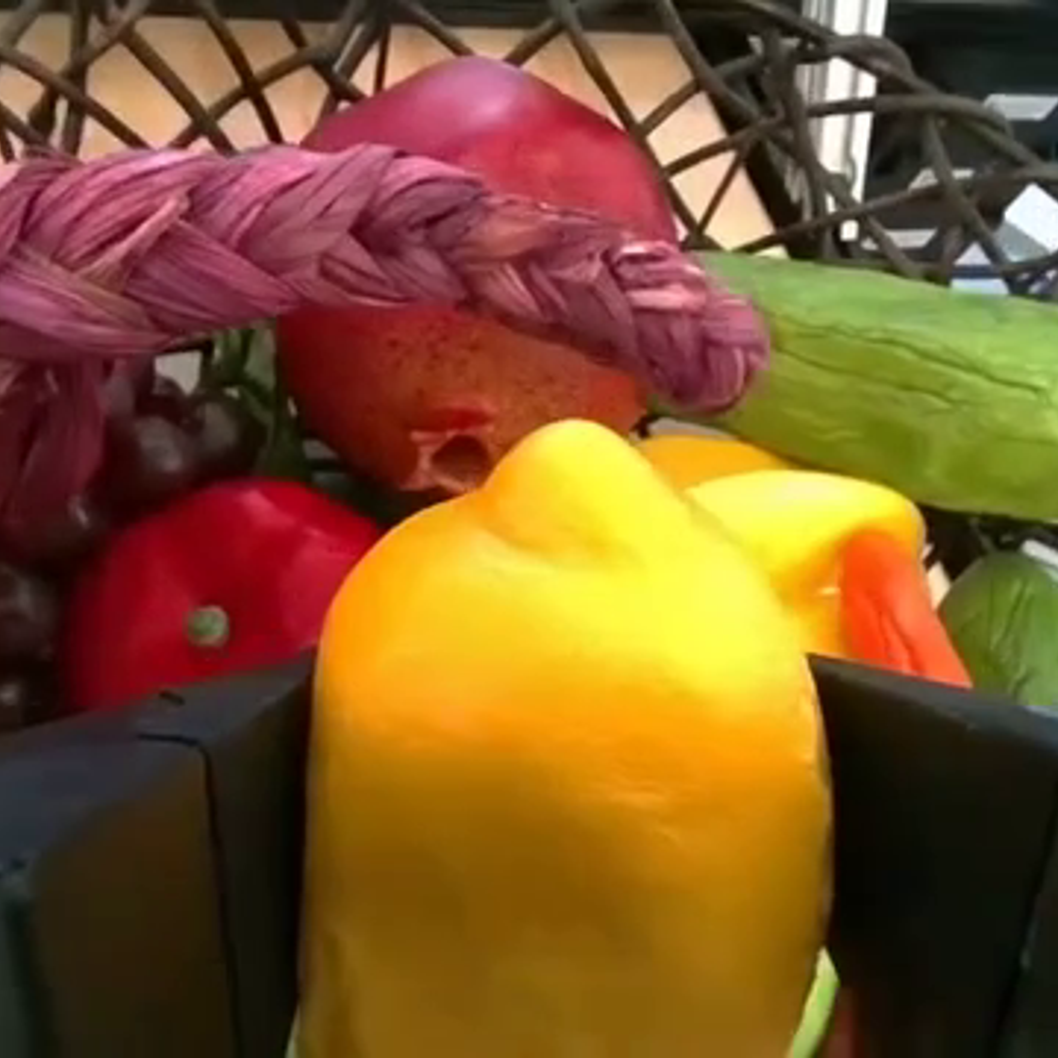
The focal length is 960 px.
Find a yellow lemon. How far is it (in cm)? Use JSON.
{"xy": [553, 739], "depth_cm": 8.1}
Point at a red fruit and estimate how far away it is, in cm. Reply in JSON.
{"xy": [401, 371], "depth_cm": 16.3}
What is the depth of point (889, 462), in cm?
19.1
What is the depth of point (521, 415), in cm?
16.7
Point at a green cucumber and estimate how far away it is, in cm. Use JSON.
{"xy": [994, 386], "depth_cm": 18.1}
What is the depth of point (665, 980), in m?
0.083
